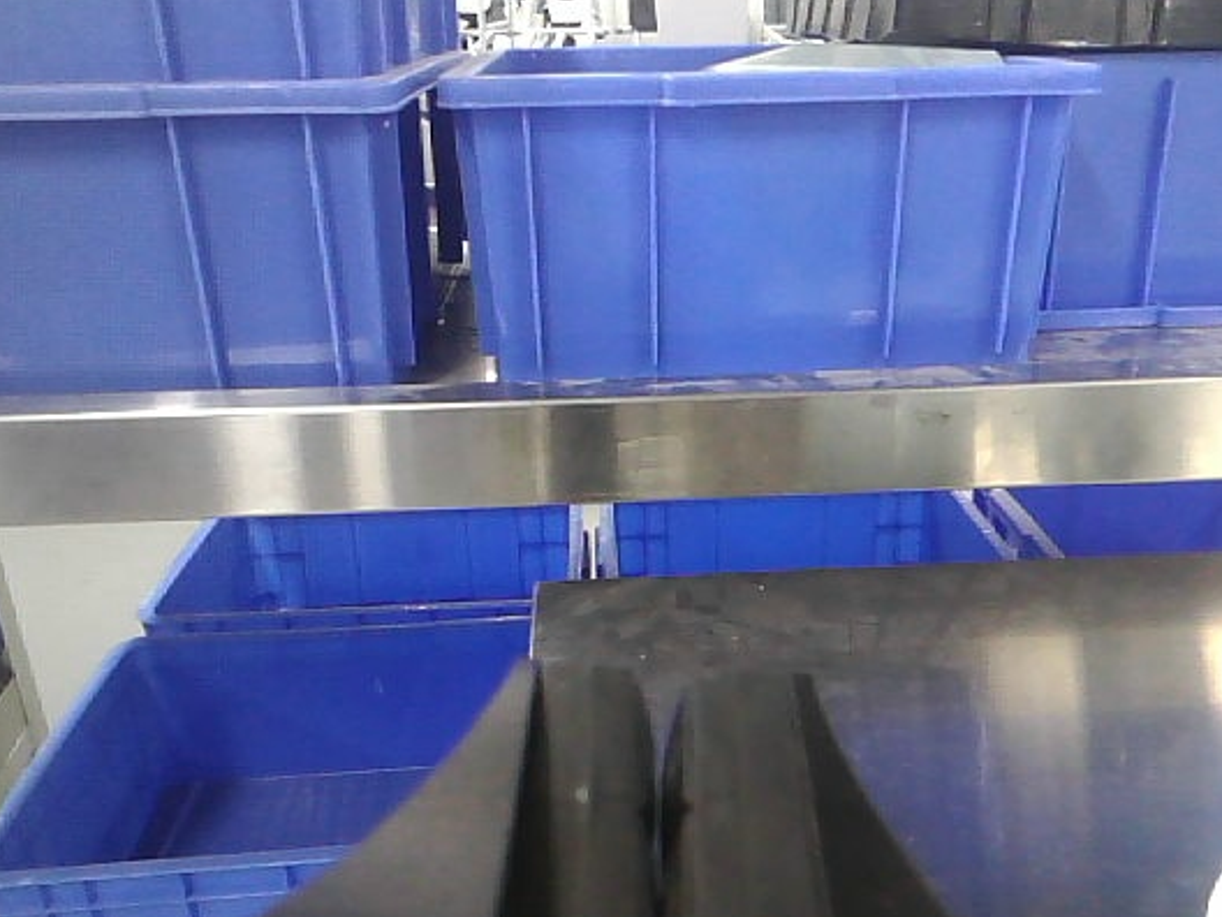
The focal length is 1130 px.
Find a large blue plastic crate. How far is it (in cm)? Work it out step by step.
Position in the image: (126, 237)
Edge pixels: (182, 87), (191, 388)
Apparent span = sqrt((191 - 182)**2 + (388 - 87)**2) = 301 px
True span ~ 16.0 cm
Depth = focal length * true span / apparent span = 1130 * 16.0 / 301 = 60.1 cm
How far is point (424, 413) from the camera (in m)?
0.596
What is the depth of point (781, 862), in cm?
8.3
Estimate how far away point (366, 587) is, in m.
1.544
